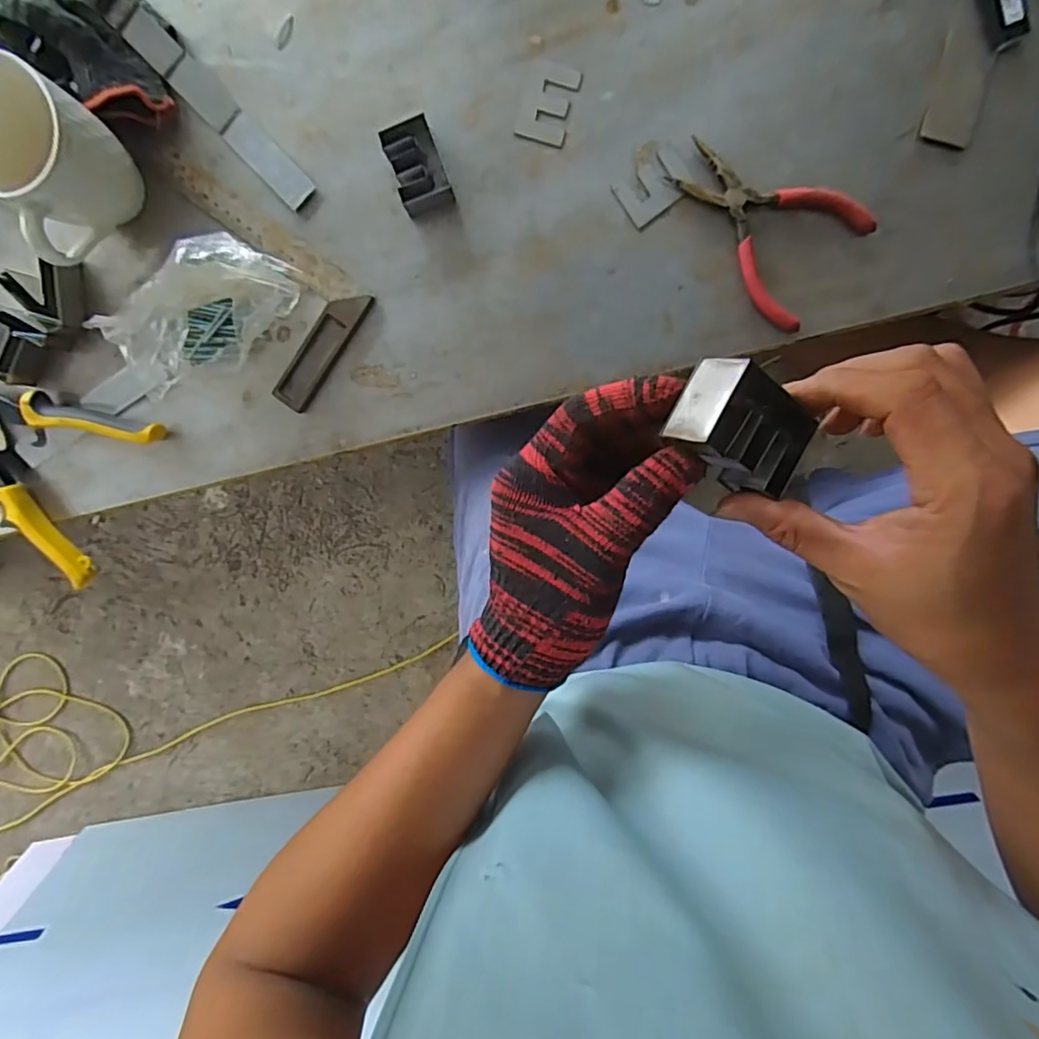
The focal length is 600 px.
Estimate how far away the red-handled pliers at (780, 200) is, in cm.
44.8
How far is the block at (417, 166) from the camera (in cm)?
44.4
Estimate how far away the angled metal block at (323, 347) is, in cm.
47.9
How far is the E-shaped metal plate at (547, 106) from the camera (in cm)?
44.4
